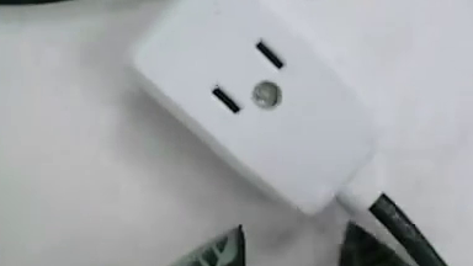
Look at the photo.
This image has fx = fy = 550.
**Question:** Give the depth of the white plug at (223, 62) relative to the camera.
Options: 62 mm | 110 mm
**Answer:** 110 mm

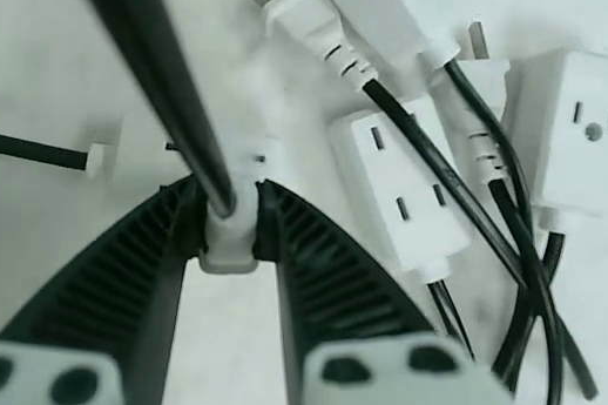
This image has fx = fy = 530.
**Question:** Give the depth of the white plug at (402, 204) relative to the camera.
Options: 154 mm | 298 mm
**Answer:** 154 mm

